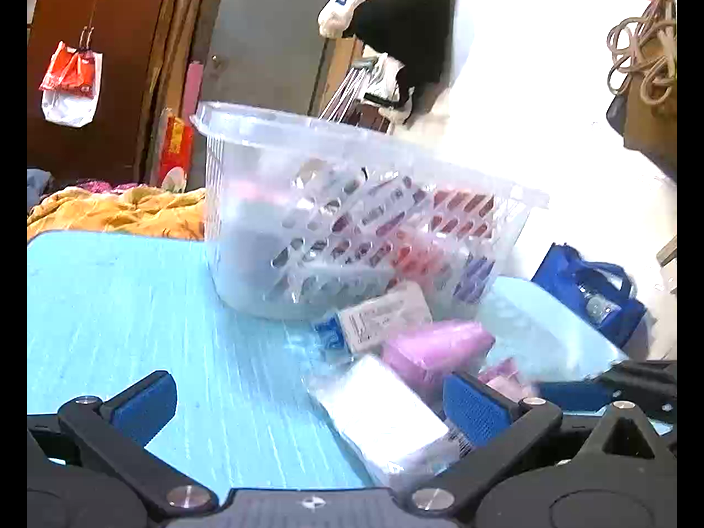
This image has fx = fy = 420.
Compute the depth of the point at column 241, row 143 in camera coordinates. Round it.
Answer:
roughly 0.21 m
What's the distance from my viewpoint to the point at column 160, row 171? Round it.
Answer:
roughly 2.29 m
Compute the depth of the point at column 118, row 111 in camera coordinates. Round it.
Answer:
roughly 1.92 m
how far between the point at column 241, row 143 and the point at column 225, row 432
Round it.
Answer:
roughly 0.15 m
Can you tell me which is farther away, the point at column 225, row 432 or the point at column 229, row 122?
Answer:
the point at column 229, row 122
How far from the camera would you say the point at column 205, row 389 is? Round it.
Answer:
roughly 0.20 m
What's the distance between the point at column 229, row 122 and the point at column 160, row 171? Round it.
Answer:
roughly 2.40 m
